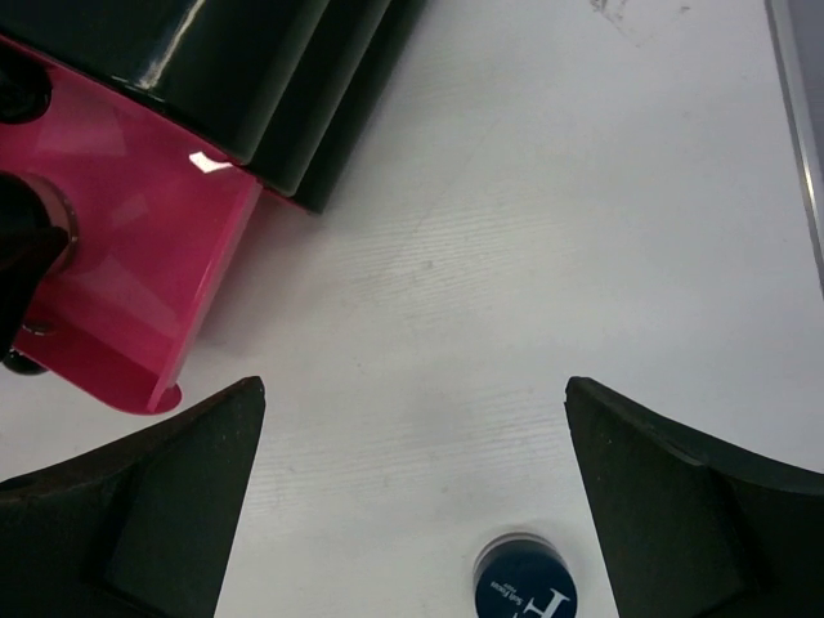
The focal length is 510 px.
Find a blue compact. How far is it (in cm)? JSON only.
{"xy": [522, 586], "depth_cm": 30.8}
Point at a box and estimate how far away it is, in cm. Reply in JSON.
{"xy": [258, 65], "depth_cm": 17.7}
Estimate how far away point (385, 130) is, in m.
0.34
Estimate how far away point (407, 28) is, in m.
0.30
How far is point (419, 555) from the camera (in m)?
0.34
